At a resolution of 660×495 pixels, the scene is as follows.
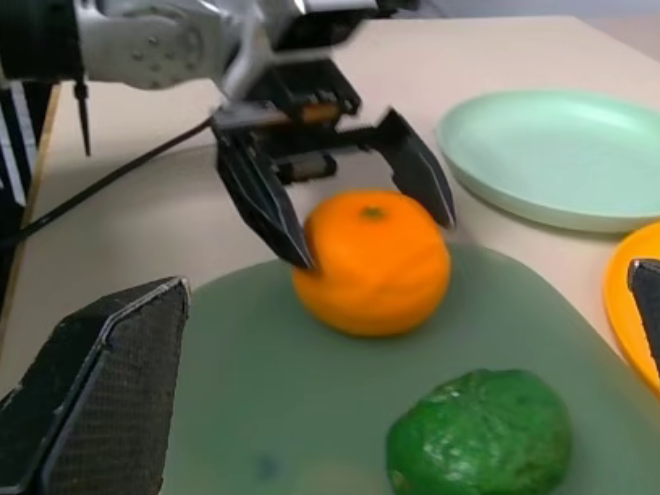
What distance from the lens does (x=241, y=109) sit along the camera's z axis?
1.019 ft

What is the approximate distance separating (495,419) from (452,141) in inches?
12.44

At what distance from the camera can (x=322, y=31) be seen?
10.83 inches

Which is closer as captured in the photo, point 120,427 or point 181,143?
point 120,427

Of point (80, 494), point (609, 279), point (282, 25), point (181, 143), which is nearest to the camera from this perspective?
point (80, 494)

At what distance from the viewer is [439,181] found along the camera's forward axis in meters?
0.332

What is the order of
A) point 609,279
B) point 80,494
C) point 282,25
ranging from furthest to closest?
point 609,279 → point 282,25 → point 80,494

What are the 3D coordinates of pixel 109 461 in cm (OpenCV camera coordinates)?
(-2.4, 2.4, 7.0)

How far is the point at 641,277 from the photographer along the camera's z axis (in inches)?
3.87

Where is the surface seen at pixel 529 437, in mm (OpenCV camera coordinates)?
(68, 65, 215)

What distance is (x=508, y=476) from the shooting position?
0.209m

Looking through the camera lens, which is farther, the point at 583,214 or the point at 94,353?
the point at 583,214

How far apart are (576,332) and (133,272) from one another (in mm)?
235

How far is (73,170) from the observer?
0.442 metres

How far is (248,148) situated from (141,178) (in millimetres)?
163

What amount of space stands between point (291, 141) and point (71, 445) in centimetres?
27.0

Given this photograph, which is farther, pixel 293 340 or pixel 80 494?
pixel 293 340

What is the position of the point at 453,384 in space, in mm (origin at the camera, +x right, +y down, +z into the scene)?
(45, 49, 229)

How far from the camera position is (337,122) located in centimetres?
32.4

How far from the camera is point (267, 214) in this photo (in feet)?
0.934

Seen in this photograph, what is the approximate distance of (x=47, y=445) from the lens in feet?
0.197

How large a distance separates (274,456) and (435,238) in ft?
0.405

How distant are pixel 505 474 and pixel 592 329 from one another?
0.137m
